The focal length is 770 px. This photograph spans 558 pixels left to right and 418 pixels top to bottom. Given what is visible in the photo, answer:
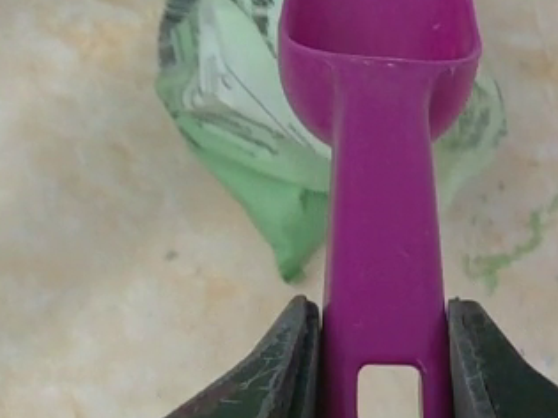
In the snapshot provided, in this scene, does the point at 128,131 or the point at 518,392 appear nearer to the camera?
the point at 518,392

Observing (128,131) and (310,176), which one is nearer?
(310,176)

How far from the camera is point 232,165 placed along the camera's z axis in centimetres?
49.3

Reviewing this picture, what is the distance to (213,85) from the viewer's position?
0.402m

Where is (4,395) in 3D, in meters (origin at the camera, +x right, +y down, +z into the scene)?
(-0.164, 0.114, 0.505)

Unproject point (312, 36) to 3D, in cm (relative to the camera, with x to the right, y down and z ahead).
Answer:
(1.1, -5.1, 23.0)

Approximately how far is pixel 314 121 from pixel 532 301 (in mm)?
326

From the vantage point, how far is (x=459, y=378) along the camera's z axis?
111 millimetres

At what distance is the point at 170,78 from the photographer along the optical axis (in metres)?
0.474

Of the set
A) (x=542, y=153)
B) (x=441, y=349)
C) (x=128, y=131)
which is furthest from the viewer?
(x=128, y=131)

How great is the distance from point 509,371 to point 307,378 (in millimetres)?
28

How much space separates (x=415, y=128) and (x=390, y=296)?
0.161 feet

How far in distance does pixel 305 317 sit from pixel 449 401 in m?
0.028

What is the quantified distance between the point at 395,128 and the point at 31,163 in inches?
16.43

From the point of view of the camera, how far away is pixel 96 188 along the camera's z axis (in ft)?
1.749

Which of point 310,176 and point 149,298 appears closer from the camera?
point 310,176

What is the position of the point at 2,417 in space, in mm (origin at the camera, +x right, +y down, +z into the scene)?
(-164, 127, 502)

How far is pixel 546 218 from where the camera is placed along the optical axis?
1.621 ft

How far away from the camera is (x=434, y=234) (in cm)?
14.6

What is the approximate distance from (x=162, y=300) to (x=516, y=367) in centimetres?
42.2

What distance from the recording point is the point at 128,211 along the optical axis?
0.526 meters

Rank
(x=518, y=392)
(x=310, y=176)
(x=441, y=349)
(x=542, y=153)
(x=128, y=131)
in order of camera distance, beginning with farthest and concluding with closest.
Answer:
(x=128, y=131) > (x=542, y=153) > (x=310, y=176) > (x=441, y=349) > (x=518, y=392)

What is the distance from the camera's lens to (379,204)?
152mm
